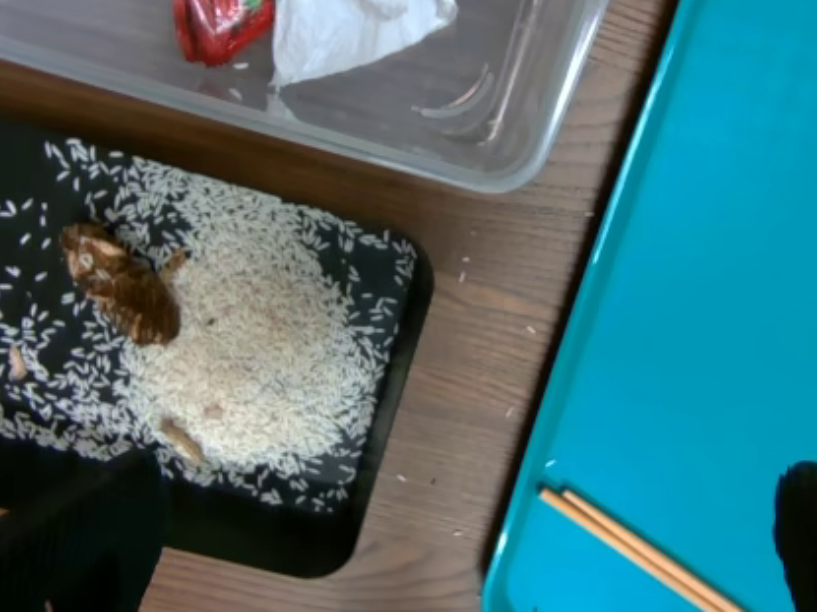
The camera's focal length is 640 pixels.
Suppose two copies of the red wrapper slid sideways at the same speed in opposite directions. Which way, right or left, is the one that exits the photo first going?
left
Measuring x from the photo's centre, increasing to the left, is the red wrapper's horizontal error positive or negative?
positive
